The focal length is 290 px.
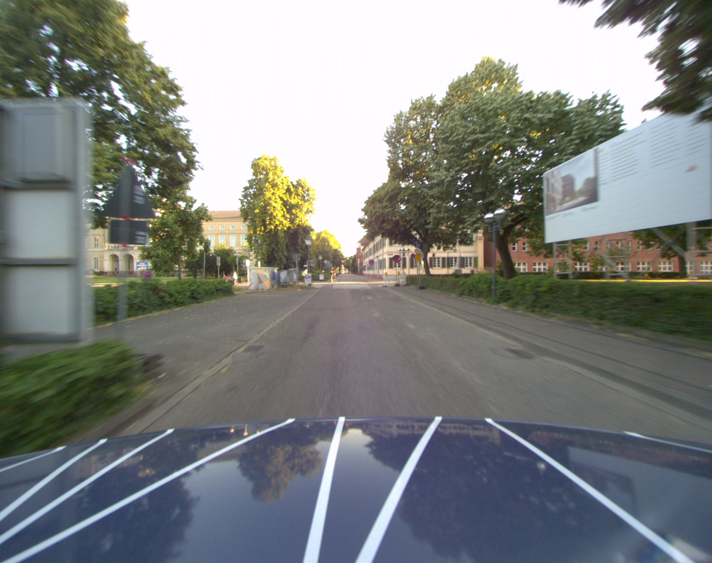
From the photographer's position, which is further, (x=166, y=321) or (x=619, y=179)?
(x=166, y=321)

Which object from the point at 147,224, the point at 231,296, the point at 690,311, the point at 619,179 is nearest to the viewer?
the point at 147,224

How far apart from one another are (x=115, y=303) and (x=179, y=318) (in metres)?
6.85

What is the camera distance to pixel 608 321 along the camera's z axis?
7051mm

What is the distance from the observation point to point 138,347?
6055 millimetres

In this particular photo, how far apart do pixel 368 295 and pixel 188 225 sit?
709 inches

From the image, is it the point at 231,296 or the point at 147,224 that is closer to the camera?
the point at 147,224

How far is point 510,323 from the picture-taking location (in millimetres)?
8628

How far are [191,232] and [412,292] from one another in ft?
68.2

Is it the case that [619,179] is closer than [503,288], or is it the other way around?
[619,179]

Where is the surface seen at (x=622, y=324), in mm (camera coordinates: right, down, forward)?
(5952, 949, 6739)

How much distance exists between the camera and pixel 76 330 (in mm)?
2766

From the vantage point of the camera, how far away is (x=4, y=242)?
271 centimetres

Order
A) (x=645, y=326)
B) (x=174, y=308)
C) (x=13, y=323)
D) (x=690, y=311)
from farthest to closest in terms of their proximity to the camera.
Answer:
(x=174, y=308) → (x=645, y=326) → (x=690, y=311) → (x=13, y=323)

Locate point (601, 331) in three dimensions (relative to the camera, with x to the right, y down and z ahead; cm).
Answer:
(584, 119, 715)

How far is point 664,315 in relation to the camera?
5873 millimetres

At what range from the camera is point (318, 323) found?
365 inches

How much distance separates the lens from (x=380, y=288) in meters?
26.8

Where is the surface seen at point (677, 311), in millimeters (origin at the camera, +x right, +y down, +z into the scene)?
(6050, 565, 5722)

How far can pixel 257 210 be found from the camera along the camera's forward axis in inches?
1699

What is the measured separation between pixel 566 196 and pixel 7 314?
42.8 feet

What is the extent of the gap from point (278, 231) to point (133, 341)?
42.8 meters

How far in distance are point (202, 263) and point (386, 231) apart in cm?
3768
